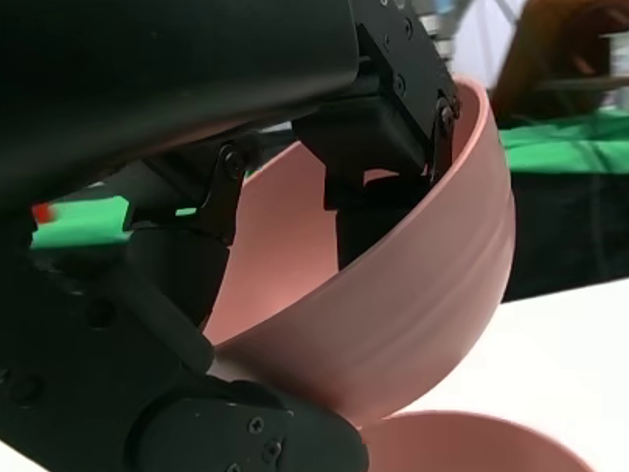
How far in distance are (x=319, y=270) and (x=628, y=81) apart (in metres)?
0.810

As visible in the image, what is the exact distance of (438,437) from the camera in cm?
26.3

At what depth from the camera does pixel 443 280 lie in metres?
0.131

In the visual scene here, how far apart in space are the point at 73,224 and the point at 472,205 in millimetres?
659

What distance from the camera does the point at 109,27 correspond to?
0.066m

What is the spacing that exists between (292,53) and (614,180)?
2.786 feet

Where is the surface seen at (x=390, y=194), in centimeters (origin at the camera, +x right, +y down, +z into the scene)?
(1.8, -1.0, 14.4)

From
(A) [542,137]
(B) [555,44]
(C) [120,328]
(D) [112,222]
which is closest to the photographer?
(C) [120,328]

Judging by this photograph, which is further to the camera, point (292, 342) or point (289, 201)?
point (289, 201)

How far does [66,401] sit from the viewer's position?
0.100 m

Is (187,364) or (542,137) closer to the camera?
(187,364)

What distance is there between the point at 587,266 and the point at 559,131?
224 mm

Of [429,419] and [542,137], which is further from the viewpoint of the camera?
[542,137]

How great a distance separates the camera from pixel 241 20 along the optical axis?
79 millimetres

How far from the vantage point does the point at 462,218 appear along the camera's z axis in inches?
5.15

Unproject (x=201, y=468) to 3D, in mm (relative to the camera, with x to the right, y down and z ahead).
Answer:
(-20, 41, 111)

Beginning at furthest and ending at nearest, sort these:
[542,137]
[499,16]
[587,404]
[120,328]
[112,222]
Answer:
[499,16] > [542,137] > [112,222] > [587,404] > [120,328]

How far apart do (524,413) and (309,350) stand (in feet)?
0.948

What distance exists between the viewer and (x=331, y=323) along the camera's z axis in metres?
0.123

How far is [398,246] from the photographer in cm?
12.2

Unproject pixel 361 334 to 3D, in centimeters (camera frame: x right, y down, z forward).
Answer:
(1.0, 2.0, 12.6)

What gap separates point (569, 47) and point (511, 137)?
8.37 inches

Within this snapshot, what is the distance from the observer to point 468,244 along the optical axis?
5.26 inches
